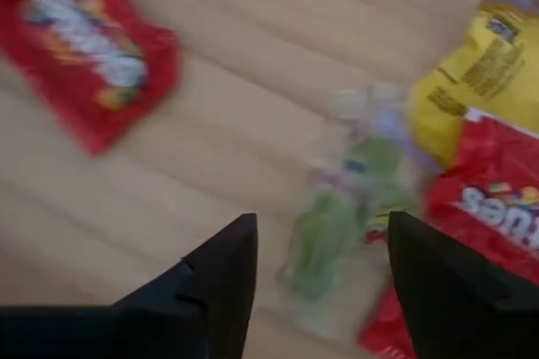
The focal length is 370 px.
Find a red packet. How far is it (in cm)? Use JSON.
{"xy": [95, 58], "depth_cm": 15.7}
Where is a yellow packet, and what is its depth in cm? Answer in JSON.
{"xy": [521, 74], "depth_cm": 14.4}
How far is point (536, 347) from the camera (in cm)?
4.9
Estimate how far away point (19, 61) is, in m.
0.16
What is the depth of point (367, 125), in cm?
16.7
